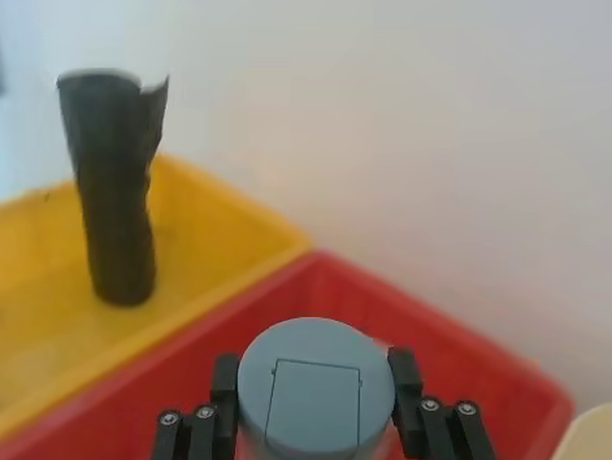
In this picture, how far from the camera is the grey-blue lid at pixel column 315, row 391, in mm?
146 mm
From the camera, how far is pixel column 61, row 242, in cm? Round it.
39 cm
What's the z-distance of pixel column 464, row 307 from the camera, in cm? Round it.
38 cm
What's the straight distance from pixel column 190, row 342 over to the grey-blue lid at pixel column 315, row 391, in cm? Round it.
14 cm
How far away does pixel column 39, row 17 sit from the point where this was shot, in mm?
617 mm
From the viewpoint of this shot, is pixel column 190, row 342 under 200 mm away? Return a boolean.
false
